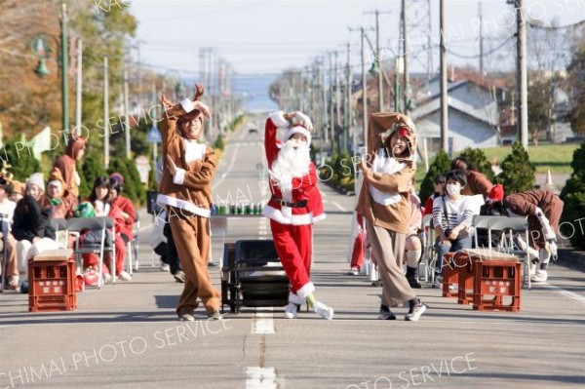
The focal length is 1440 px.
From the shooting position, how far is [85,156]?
2105 inches

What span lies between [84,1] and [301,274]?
6571 centimetres

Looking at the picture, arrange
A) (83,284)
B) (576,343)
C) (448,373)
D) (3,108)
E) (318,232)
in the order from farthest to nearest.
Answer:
(3,108), (318,232), (83,284), (576,343), (448,373)

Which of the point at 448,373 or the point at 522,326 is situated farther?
the point at 522,326

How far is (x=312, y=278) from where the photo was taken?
20.8 m

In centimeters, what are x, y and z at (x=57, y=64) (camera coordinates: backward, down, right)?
(-6550, -591, -1072)

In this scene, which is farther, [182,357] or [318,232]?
[318,232]

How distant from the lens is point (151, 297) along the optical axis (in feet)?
58.2

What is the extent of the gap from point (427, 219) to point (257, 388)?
403 inches

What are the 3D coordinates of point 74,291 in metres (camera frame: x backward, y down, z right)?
(-16.44, 1.11, -2.49)

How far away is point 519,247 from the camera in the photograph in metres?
20.6

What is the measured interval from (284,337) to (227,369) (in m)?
1.95

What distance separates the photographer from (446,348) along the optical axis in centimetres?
1230

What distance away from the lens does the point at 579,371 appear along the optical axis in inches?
437

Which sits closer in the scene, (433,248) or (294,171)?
(294,171)

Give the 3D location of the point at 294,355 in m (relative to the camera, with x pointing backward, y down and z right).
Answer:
(-11.70, 1.31, 0.02)

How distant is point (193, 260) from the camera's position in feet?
48.1

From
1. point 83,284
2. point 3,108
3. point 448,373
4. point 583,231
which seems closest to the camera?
point 448,373

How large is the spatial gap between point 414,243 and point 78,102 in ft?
123

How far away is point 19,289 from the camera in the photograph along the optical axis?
780 inches

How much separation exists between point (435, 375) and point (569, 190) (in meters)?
16.5

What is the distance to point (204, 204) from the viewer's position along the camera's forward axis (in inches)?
585

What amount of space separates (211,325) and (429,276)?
276 inches
